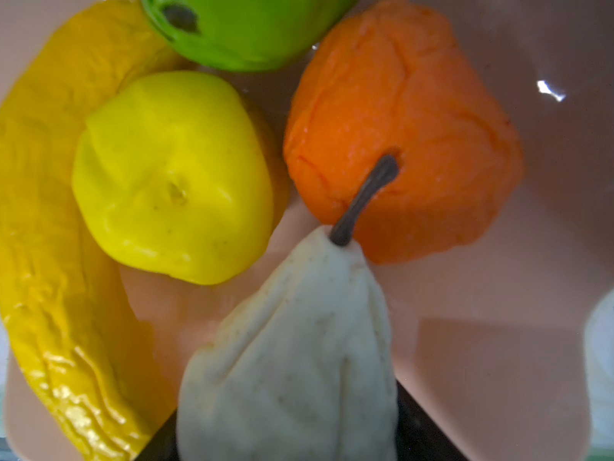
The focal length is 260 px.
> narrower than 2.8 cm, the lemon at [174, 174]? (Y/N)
N
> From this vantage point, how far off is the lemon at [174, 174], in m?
0.072 m
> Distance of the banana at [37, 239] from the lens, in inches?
3.1 in
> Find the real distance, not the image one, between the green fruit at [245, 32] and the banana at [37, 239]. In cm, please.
8.3 cm
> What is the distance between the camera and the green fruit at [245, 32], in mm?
63 mm
